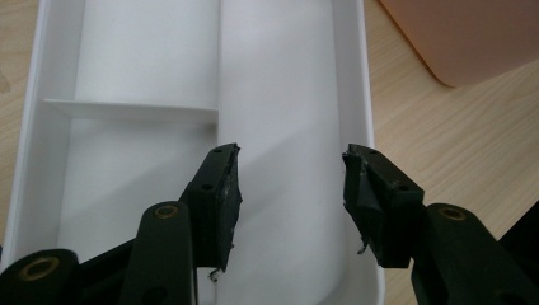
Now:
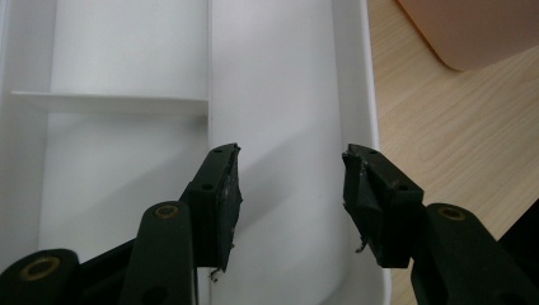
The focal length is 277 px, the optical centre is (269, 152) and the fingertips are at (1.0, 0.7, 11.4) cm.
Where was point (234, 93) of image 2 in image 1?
[240, 100]
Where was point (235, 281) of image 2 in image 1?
[235, 281]
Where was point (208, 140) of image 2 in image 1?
[215, 144]
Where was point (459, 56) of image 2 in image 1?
[453, 73]
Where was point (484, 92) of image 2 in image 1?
[477, 107]
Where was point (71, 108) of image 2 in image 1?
[93, 115]
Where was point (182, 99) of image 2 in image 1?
[193, 108]
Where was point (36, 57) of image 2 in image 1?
[64, 68]
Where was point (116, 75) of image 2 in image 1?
[133, 85]
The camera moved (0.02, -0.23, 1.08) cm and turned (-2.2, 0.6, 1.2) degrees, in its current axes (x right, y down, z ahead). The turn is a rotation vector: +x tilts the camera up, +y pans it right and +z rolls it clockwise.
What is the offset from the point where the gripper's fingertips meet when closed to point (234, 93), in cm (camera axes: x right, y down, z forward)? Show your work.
Same point in image 1: (240, 100)
Lens distortion: small
Without the rotation = (240, 100) rotated by (2.2, -0.6, -1.2) degrees = (236, 89)
Shift in y = 89 - 93 = -4 px, too small to triangulate
Estimated depth ≈ 15.0 cm
Right of the camera = (x - centre x) * depth / focal length = (234 - 269) * 15.0 / 277 = -1.9 cm
Down from the camera = (y - centre y) * depth / focal length = (93 - 152) * 15.0 / 277 = -3.2 cm
Offset = (right, down, depth) - fingertips = (-1.9, -3.2, 15.0) - (1.0, 0.7, 11.4) = (-2.9, -3.9, 3.6) cm
Between the fingers? no
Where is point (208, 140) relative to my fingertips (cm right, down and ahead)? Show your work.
Same point in image 1: (215, 144)
Lens distortion: small
Without the rotation = (215, 144) rotated by (2.2, -0.6, -1.2) degrees = (212, 134)
Shift in y = 134 - 140 = -6 px, too small to triangulate
Estimated depth ≈ 10.7 cm
Right of the camera = (x - centre x) * depth / focal length = (208 - 269) * 10.7 / 277 = -2.4 cm
Down from the camera = (y - centre y) * depth / focal length = (140 - 152) * 10.7 / 277 = -0.5 cm
Offset = (right, down, depth) - fingertips = (-2.4, -0.5, 10.7) - (1.0, 0.7, 11.4) = (-3.4, -1.2, -0.7) cm
Between the fingers? maybe
